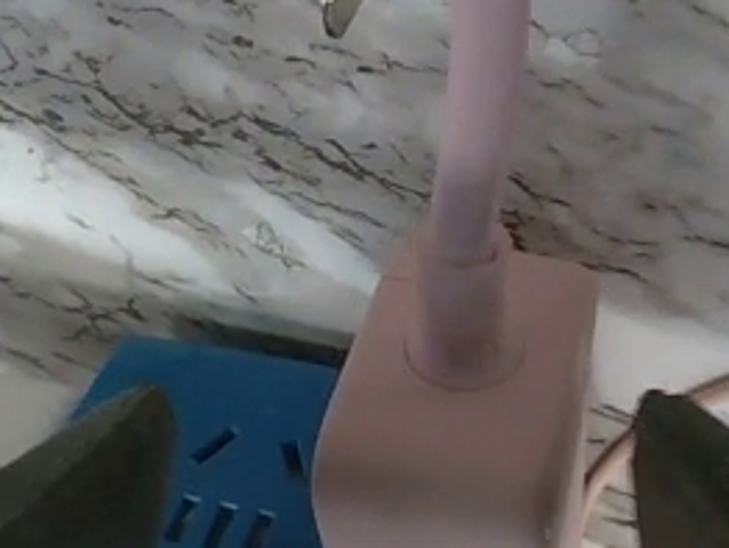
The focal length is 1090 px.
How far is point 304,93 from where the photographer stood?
0.535 ft

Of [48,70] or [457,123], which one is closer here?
[457,123]

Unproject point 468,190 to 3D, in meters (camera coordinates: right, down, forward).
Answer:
(0.011, -0.008, 0.109)

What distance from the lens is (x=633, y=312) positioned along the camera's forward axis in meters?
0.165

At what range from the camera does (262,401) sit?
0.185 meters

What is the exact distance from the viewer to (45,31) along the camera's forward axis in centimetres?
17.7

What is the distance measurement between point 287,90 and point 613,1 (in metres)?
0.052

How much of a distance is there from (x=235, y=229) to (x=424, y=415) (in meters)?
0.075

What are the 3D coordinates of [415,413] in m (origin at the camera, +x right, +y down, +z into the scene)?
(0.006, 0.016, 0.124)

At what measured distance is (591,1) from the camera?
0.135 m

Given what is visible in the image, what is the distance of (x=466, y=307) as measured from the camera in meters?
0.118

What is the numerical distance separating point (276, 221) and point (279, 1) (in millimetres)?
42

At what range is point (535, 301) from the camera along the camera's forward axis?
5.27 inches

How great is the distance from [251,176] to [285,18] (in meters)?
0.032

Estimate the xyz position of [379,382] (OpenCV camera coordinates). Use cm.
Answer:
(0.2, 1.3, 12.7)

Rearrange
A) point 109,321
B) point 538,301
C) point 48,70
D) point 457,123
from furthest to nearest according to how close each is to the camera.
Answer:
point 109,321, point 48,70, point 538,301, point 457,123

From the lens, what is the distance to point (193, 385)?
0.624 feet

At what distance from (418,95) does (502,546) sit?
66 mm

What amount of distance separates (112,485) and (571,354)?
0.180 feet

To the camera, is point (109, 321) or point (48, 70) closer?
point (48, 70)

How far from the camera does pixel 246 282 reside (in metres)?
0.197

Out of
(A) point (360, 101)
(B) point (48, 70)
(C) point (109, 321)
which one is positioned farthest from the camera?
(C) point (109, 321)

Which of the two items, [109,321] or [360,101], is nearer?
[360,101]
